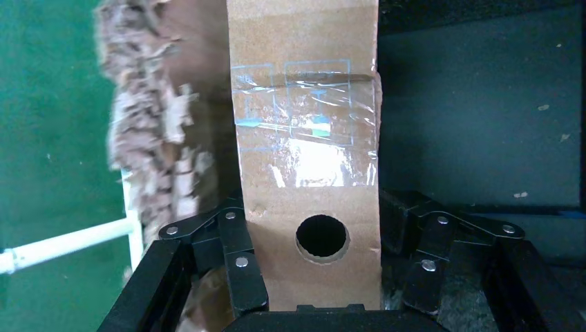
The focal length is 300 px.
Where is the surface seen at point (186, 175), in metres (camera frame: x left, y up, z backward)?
(0.049, -0.003, -0.136)

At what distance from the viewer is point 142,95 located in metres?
0.126

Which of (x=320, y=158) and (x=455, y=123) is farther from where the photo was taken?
(x=455, y=123)

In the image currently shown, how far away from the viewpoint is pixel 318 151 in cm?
11.2

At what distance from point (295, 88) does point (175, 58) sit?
0.061 metres

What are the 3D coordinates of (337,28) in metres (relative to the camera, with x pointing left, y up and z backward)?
(-0.015, 0.049, -0.104)

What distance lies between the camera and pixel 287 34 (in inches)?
4.19

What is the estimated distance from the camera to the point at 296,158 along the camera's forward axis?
114mm

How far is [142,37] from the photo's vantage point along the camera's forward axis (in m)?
0.126

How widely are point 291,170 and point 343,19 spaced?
0.184 ft

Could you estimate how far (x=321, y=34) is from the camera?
0.344ft

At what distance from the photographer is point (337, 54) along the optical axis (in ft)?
0.345

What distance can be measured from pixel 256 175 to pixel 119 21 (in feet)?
0.278

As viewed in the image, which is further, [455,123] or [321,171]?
[455,123]

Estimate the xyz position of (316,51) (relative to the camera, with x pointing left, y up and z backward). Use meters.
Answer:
(-0.008, 0.042, -0.106)

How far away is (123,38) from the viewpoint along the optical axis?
12.3cm

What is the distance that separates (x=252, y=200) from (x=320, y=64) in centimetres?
5.7

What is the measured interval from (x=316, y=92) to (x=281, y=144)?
2.3 cm

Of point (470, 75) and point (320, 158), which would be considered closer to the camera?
point (320, 158)

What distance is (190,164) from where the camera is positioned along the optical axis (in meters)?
0.137
